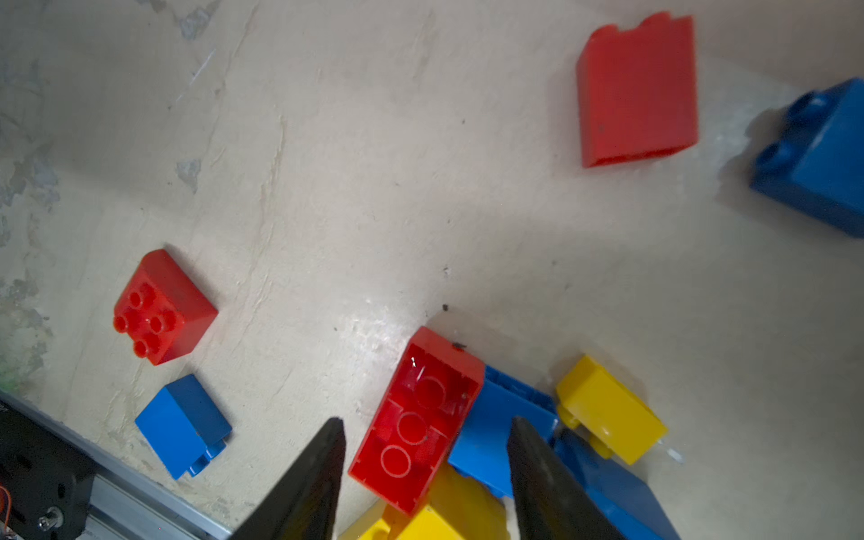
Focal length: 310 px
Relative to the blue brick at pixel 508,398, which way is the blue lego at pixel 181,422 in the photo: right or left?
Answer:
Left.
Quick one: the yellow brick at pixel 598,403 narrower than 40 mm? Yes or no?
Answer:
Yes.
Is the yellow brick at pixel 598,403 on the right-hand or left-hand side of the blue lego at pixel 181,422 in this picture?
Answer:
Right.
